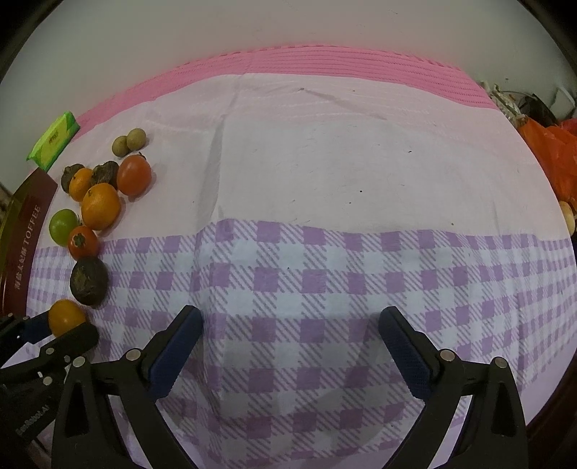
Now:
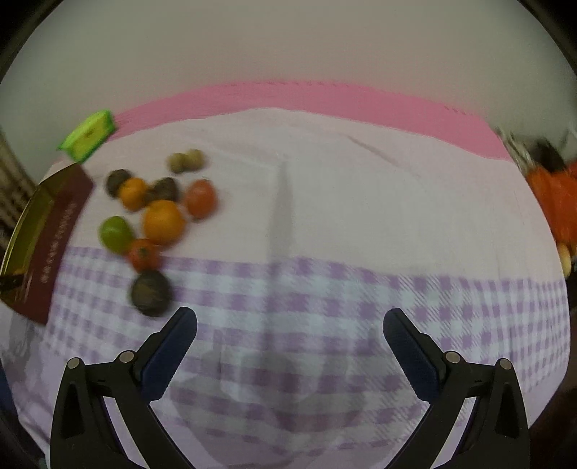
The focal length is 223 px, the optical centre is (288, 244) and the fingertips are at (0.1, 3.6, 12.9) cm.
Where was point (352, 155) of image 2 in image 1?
[301, 105]
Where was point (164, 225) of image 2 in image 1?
[97, 208]
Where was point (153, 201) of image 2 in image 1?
[92, 186]
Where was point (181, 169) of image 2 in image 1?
[126, 152]
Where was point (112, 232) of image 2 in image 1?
[59, 225]
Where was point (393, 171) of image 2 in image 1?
[354, 118]
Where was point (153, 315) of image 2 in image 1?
[93, 303]
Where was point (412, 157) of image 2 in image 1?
[377, 103]
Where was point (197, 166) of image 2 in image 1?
[138, 145]
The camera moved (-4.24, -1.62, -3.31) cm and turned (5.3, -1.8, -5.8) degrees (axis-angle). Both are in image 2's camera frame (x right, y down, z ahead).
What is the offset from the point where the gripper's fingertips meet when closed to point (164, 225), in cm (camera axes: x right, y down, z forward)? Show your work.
In image 1: (97, 208)
Lens distortion: too large to triangulate
Depth by eye ≈ 16.8 cm
Right of the camera ≈ -10.6 cm
Down from the camera ≈ -1.7 cm
From the fingertips = (right, down, depth) - fingertips = (-10.6, -1.7, 16.8) - (0.1, 3.6, 12.9) = (-10.7, -5.3, 3.9) cm
Between the fingers? no
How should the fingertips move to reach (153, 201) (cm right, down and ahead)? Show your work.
In image 1: (92, 186)
Lens distortion: too large to triangulate
Depth by eye ≈ 19.3 cm
Right of the camera ≈ -13.7 cm
Down from the camera ≈ -4.4 cm
From the fingertips = (right, down, depth) - fingertips = (-13.7, -4.4, 19.3) - (0.1, 3.6, 12.9) = (-13.8, -8.0, 6.4) cm
Between the fingers? no
